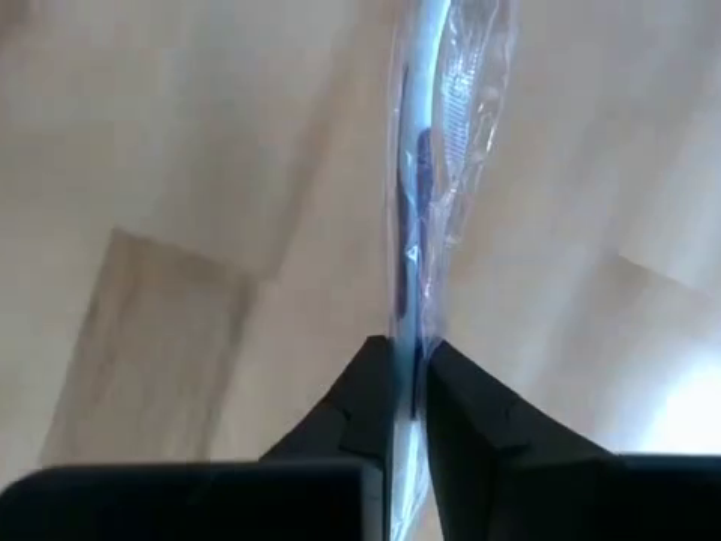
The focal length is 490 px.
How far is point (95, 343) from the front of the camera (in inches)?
4.89

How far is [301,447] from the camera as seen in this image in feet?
0.20

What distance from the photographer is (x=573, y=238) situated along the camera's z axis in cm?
14.7

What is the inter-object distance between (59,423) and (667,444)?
0.20m

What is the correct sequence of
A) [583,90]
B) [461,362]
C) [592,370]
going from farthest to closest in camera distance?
[592,370] → [583,90] → [461,362]

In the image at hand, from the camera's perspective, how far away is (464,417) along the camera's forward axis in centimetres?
6.9

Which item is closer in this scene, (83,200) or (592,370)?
(83,200)

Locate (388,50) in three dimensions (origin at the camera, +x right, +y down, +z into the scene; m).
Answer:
(0.007, -0.056, 0.123)

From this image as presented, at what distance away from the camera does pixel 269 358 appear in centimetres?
13.5

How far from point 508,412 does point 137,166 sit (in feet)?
0.33

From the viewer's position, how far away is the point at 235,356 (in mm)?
133

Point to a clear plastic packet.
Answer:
[425, 167]

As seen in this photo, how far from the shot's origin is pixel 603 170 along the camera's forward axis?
144 millimetres

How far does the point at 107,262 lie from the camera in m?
0.12

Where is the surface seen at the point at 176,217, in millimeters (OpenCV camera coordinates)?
(-46, -13, 121)

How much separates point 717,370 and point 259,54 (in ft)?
0.60

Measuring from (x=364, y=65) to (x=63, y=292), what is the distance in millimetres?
94

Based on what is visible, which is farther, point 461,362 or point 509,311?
point 509,311
